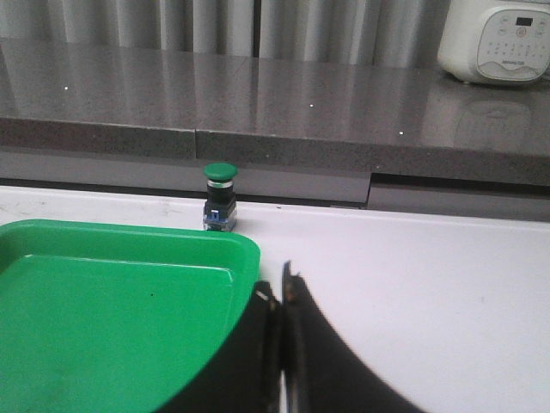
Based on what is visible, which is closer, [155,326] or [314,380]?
[314,380]

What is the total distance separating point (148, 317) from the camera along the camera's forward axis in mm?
357

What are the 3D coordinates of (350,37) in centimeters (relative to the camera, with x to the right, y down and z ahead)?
(19.9, -40.5, 108.4)

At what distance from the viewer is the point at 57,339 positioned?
1.080 feet

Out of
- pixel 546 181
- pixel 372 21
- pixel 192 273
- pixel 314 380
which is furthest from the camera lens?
pixel 372 21

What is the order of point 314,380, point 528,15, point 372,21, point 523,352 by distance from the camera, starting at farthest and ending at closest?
1. point 372,21
2. point 528,15
3. point 523,352
4. point 314,380

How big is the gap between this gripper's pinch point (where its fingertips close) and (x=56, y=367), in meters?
0.263

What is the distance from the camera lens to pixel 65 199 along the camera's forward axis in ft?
1.777

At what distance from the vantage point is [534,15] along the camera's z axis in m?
0.813

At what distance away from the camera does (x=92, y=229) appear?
16.59 inches

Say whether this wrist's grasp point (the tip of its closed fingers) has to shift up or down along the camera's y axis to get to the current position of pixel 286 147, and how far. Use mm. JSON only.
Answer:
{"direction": "up", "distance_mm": 92}

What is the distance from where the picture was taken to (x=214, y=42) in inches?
43.26

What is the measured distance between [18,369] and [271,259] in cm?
23.9

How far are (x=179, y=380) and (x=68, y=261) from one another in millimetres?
190

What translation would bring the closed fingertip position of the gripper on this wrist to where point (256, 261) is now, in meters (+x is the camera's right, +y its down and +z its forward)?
(-0.018, 0.029, 0.278)

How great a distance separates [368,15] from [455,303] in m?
0.848

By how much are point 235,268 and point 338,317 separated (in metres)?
0.109

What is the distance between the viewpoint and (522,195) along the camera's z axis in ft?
1.818

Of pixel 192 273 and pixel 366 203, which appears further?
pixel 366 203

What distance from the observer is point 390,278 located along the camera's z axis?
433 millimetres

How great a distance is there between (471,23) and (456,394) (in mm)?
779

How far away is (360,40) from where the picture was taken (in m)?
1.069

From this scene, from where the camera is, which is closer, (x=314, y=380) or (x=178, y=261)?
(x=314, y=380)

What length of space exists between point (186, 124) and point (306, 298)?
1.539 feet

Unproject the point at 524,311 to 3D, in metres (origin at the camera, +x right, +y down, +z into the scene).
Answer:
(0.236, 0.108, 0.398)

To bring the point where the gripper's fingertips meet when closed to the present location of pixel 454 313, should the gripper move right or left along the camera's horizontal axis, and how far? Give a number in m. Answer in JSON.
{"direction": "right", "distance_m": 0.163}

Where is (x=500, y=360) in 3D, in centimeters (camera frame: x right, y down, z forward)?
(18.3, 13.1, 34.2)
